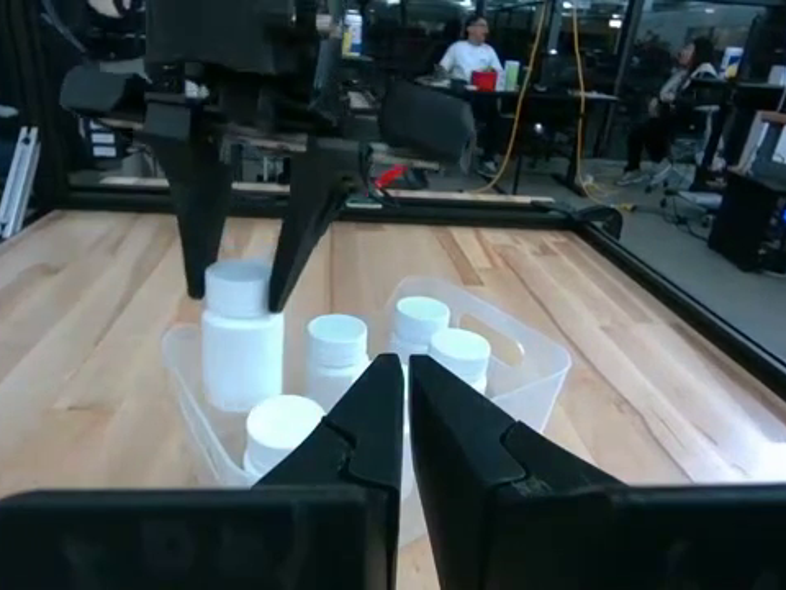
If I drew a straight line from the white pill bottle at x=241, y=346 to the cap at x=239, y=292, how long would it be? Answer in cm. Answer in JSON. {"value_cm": 2.7}
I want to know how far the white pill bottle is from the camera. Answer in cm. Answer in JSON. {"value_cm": 25.4}
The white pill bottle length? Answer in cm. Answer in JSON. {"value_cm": 7.6}
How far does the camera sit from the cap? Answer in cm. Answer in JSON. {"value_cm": 24.7}
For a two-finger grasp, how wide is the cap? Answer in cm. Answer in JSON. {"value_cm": 2.9}
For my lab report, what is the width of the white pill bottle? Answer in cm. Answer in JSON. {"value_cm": 3.9}
